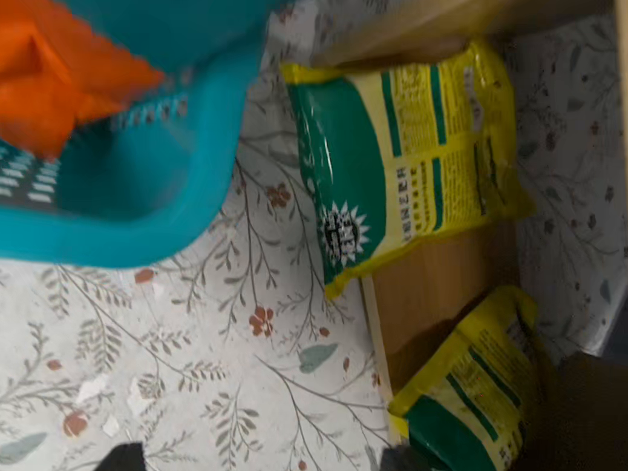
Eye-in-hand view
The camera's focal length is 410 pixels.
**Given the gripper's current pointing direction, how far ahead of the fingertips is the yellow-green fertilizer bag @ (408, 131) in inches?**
7.2 in

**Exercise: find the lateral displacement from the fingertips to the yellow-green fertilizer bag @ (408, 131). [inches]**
3.2 in to the right

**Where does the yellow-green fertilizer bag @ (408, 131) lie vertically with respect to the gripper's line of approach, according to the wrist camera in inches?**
1.2 in up

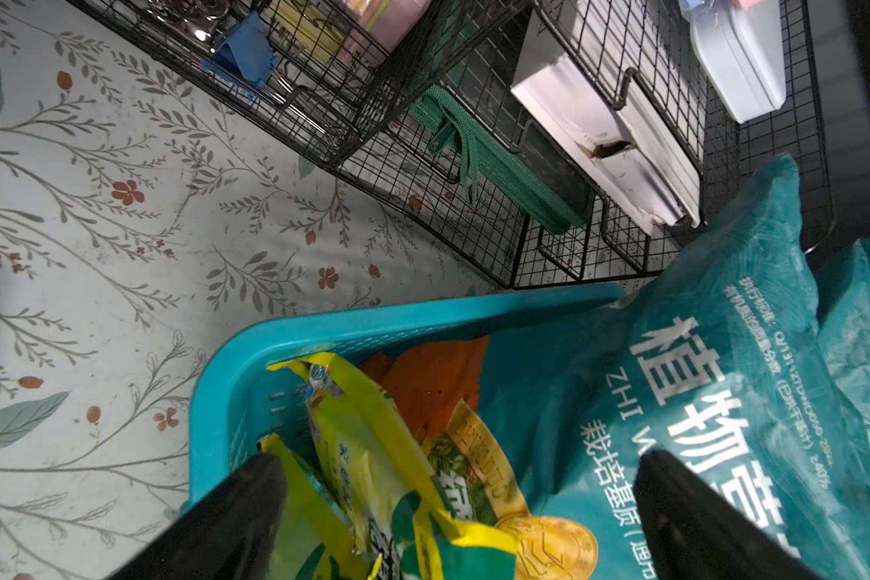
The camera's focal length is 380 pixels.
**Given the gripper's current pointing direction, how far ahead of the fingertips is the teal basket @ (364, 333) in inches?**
3.7 in

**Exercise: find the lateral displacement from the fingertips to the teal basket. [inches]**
1.9 in to the left

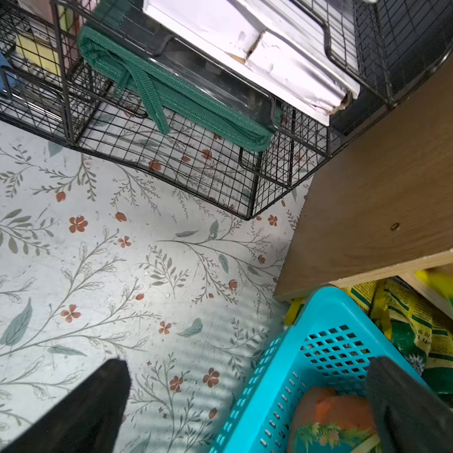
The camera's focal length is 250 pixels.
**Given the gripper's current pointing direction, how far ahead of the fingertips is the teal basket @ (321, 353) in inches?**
5.2 in

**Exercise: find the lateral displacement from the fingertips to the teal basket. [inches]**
3.4 in to the right

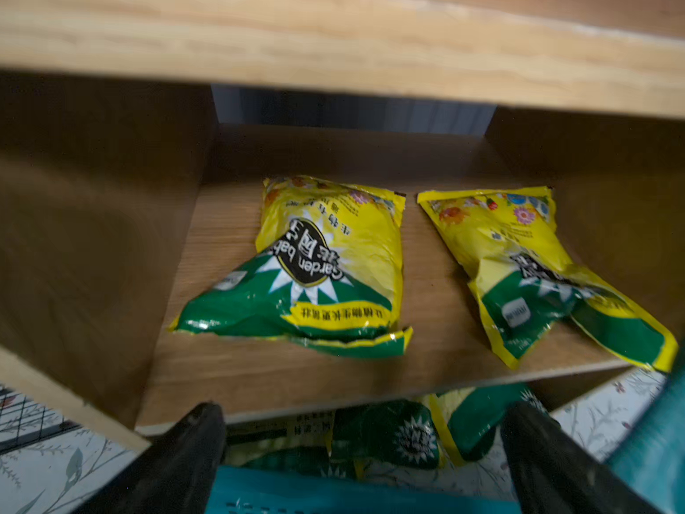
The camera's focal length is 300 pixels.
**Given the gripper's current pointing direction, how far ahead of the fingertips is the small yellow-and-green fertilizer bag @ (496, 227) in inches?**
5.0 in

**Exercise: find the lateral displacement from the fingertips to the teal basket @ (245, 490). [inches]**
2.6 in to the left

